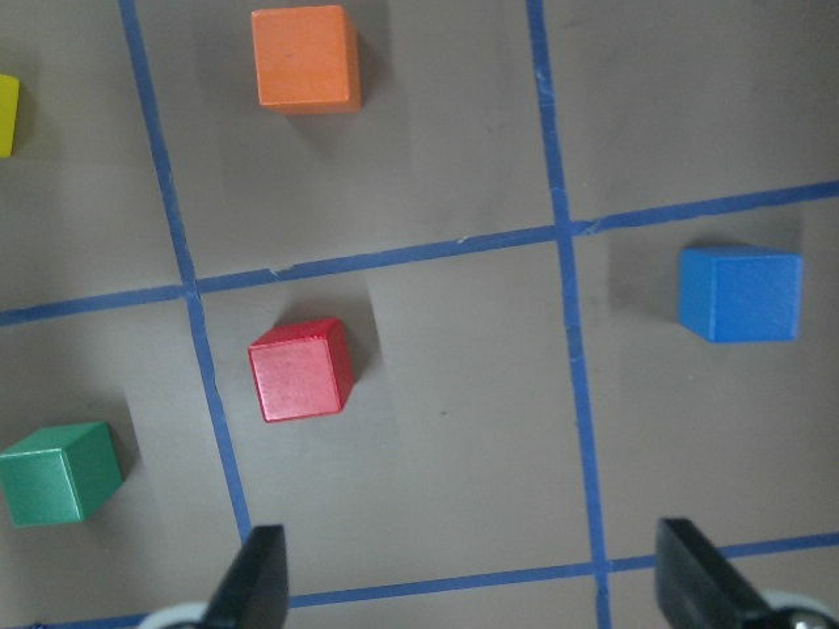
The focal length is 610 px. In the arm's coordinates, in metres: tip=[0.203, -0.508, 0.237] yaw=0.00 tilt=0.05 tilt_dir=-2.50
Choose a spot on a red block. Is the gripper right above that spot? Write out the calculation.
Red block: pixel (302, 366)
Where the gripper would land: (456, 349)
Offset right in the image: about -0.091 m
Offset up in the image: about 0.001 m
Image right, in the arm's axes = (cos(yaw), sin(yaw)) = (cos(0.00), sin(0.00)) = (1.000, 0.000)
Image up, in the arm's axes = (-sin(yaw), cos(yaw)) = (0.000, 1.000)
Move = offset right * image right + offset up * image up = -0.091 * (1.000, 0.000) + 0.001 * (0.000, 1.000) = (-0.091, 0.001) m
Target = tip + move = (0.203, -0.508) + (-0.091, 0.001) = (0.112, -0.507) m
Distance to move = sqrt((-0.091)^2 + 0.001^2) = 0.091 m
Lined up (within 0.02 m)? 0.091 >= 0.02, so no
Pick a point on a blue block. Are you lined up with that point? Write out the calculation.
Blue block: pixel (741, 291)
Where the gripper would land: (456, 349)
Offset right in the image: about 0.159 m
Offset up in the image: about 0.041 m
Image right, in the arm's axes = (cos(yaw), sin(yaw)) = (cos(0.00), sin(0.00)) = (1.000, 0.000)
Image up, in the arm's axes = (-sin(yaw), cos(yaw)) = (0.000, 1.000)
Move = offset right * image right + offset up * image up = 0.159 * (1.000, 0.000) + 0.041 * (0.000, 1.000) = (0.159, 0.041) m
Target = tip + move = (0.203, -0.508) + (0.159, 0.041) = (0.362, -0.467) m
Distance to move = sqrt(0.159^2 + 0.041^2) = 0.164 m
Lined up (within 0.02 m)? 0.164 >= 0.02, so no
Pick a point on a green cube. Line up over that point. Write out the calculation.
Green cube: pixel (59, 472)
Where the gripper would land: (456, 349)
Offset right in the image: about -0.246 m
Offset up in the image: about -0.065 m
Image right, in the arm's axes = (cos(yaw), sin(yaw)) = (cos(0.00), sin(0.00)) = (1.000, 0.000)
Image up, in the arm's axes = (-sin(yaw), cos(yaw)) = (0.000, 1.000)
Move = offset right * image right + offset up * image up = -0.246 * (1.000, 0.000) + (-0.065) * (0.000, 1.000) = (-0.246, -0.065) m
Target = tip + move = (0.203, -0.508) + (-0.246, -0.065) = (-0.043, -0.573) m
Distance to move = sqrt((-0.246)^2 + (-0.065)^2) = 0.254 m
Lined up before the move (within 0.02 m)? 0.254 >= 0.02, so no
